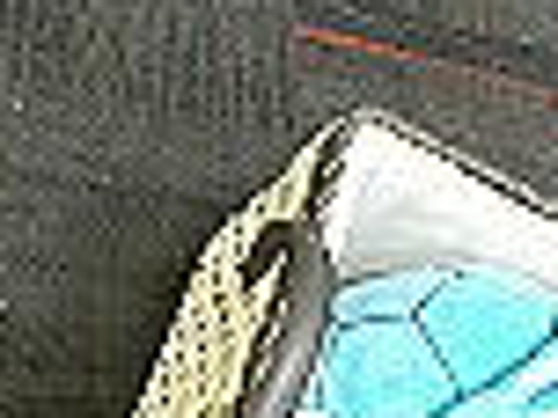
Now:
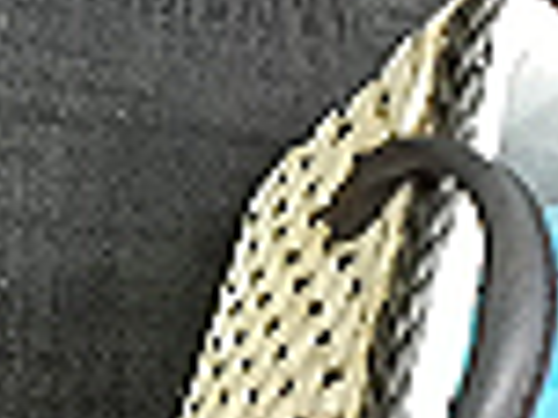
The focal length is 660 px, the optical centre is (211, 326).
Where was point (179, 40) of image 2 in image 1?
[156, 125]
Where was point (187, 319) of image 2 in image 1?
[146, 340]
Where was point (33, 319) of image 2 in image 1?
[25, 334]
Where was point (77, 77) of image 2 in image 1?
[73, 151]
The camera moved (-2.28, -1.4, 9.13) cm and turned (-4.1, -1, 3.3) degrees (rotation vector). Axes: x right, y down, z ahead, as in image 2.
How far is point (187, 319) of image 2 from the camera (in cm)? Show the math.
Match in image 1: (146, 340)
Lens distortion: small
Without the rotation = (146, 340) rotated by (4.1, 1, -3.3) degrees = (157, 296)
Shift in x = 157 - 187 = -30 px
Pixels from centre = 157 - 211 = -54 px
Depth = (focal length * move right - pixels from centre * move ahead) / shift = (660 * (-2.28) - (-54) * 9.13) / (-30) = (-1504.8 - (-493.02)) / (-30) = -1011.78 / (-30) = 33.7 cm
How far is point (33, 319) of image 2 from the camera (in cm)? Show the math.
Match in image 1: (25, 334)
Lens distortion: small
Without the rotation = (25, 334) rotated by (4.1, 1, -3.3) degrees = (37, 297)
Shift in y = 297 - 319 = -22 px
Pixels from centre = 297 - 326 = -29 px
Depth = (focal length * move down - pixels from centre * move ahead) / shift = (660 * (-1.4) - (-29) * 9.13) / (-22) = (-924 - (-264.77)) / (-22) = -659.23 / (-22) = 30.0 cm
